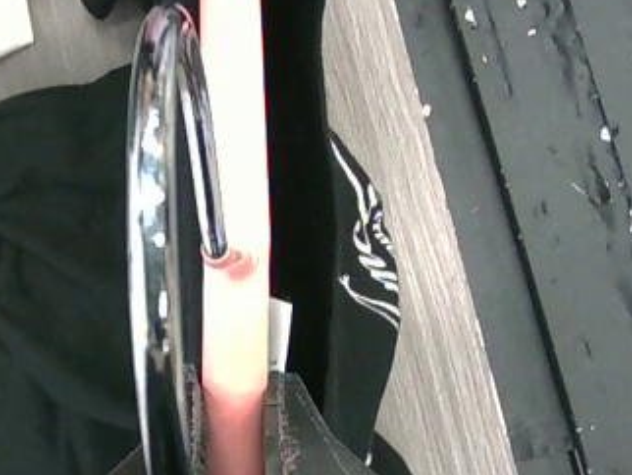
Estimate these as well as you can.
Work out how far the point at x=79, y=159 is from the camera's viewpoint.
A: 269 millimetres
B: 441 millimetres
B
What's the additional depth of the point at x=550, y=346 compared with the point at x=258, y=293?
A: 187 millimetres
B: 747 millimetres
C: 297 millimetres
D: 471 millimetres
C
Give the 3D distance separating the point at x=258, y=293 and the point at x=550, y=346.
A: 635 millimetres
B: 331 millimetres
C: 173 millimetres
B
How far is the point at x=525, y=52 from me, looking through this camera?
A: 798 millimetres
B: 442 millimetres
B
